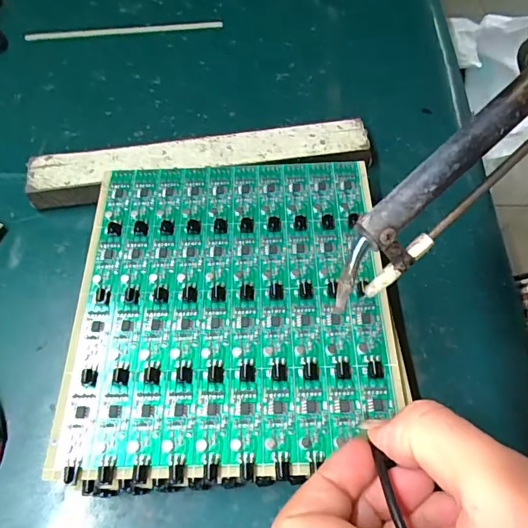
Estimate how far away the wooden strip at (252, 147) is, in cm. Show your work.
Endpoints: (24, 185), (371, 144)
Actual span ≈ 20.6 cm
Span in the image = √((371 - 24)² + (185 - 144)²) = 349 px
Focal length ≈ 450 px
Depth = focal length × actual span / span in the image = 450 × 20.6 / 349 = 26.6 cm
